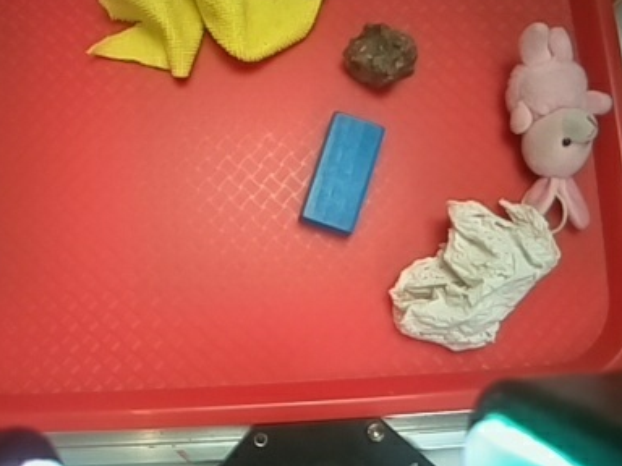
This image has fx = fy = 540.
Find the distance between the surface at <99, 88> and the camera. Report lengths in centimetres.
30.3 centimetres, roughly.
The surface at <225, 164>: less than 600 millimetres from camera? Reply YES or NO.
YES
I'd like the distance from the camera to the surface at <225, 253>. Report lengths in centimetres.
Roughly 29.1 centimetres from the viewpoint.
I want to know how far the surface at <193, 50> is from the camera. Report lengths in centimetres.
The surface at <193, 50> sits about 29.9 centimetres away.
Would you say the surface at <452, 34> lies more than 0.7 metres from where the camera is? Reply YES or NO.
NO
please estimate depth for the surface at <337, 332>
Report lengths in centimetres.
Roughly 28.6 centimetres.
